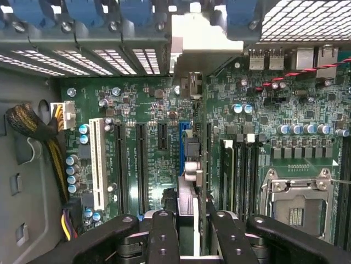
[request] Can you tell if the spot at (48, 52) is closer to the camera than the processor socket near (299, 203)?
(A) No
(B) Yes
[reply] (B) Yes
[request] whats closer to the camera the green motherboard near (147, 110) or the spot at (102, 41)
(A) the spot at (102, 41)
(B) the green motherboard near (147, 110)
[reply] (A) the spot at (102, 41)
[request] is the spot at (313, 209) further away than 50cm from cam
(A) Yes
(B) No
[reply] (B) No
